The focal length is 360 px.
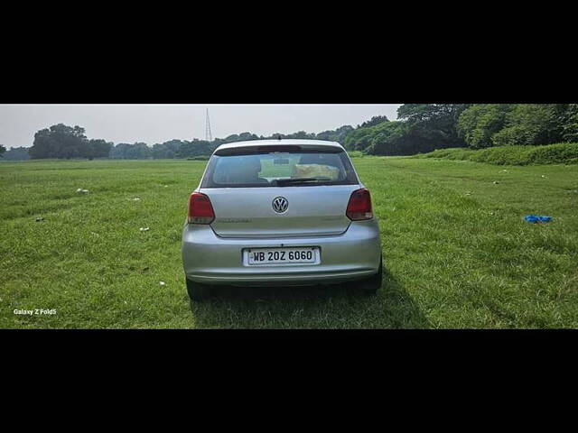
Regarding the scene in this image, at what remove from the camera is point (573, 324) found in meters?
2.77

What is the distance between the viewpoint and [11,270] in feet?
13.4

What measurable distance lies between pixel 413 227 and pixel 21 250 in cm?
558

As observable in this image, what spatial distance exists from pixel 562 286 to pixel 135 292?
13.3 ft

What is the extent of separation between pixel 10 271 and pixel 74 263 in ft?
2.05

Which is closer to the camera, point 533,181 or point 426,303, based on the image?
point 426,303

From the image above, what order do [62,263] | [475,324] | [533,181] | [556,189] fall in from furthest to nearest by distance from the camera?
[533,181], [556,189], [62,263], [475,324]

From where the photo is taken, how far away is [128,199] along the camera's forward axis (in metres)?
8.89

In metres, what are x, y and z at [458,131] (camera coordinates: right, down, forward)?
(12.62, -6.36, 26.67)

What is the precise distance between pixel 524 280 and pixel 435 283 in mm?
897

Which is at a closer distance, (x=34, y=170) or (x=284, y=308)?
(x=284, y=308)

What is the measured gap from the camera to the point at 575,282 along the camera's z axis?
3438 millimetres

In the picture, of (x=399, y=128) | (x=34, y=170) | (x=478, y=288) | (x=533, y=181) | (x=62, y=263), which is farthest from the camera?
(x=399, y=128)

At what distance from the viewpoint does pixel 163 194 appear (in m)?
10.2

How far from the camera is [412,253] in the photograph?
448 centimetres

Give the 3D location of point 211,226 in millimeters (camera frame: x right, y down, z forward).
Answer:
(-613, 83, 2842)

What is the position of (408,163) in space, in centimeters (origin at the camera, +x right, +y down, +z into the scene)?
(844, -372, 2522)

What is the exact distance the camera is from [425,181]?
12453 millimetres

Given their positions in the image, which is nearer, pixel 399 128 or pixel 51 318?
pixel 51 318

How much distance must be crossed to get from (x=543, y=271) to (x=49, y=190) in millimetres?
11057

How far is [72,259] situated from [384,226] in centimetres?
448

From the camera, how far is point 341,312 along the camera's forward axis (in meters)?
3.01

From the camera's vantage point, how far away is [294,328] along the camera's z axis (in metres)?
2.83
